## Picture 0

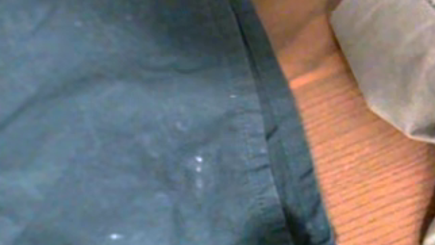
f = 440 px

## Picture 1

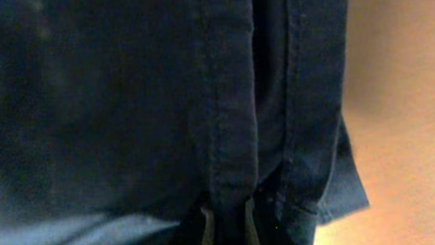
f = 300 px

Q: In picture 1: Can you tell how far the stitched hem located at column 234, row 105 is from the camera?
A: 87 mm
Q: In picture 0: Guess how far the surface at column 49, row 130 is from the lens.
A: 267 mm
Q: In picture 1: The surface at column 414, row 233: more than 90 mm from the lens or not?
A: yes
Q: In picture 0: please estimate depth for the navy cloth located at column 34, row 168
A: 264 mm
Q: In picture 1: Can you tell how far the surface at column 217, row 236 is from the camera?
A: 95 mm
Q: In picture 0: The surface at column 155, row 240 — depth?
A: 259 mm
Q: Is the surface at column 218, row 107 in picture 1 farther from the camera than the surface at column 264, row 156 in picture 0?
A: no
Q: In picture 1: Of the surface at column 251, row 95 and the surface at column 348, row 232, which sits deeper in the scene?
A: the surface at column 348, row 232
